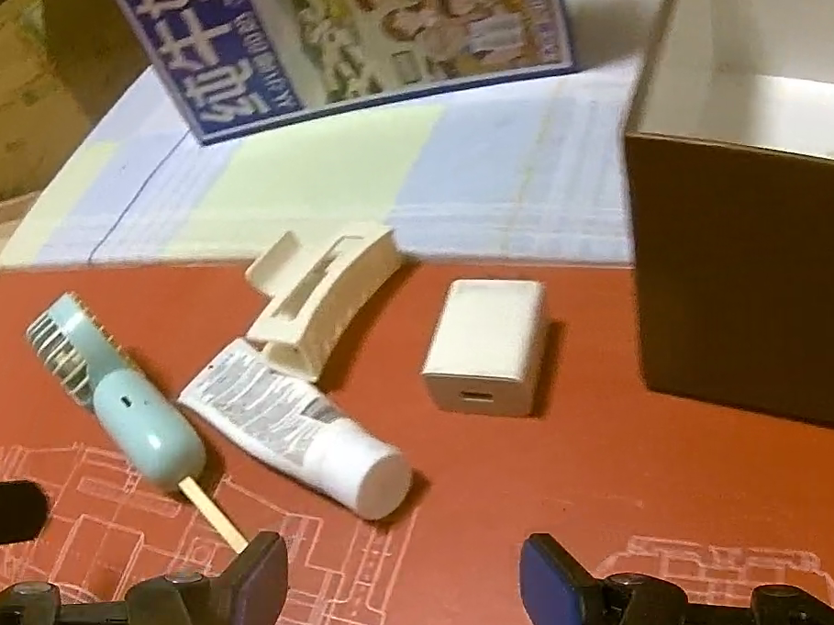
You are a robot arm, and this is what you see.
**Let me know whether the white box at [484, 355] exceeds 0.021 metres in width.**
yep

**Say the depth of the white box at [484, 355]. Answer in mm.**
Approximately 263 millimetres.

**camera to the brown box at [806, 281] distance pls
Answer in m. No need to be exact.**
Roughly 0.18 metres.

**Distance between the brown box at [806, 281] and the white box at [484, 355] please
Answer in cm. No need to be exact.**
That's roughly 12 centimetres.

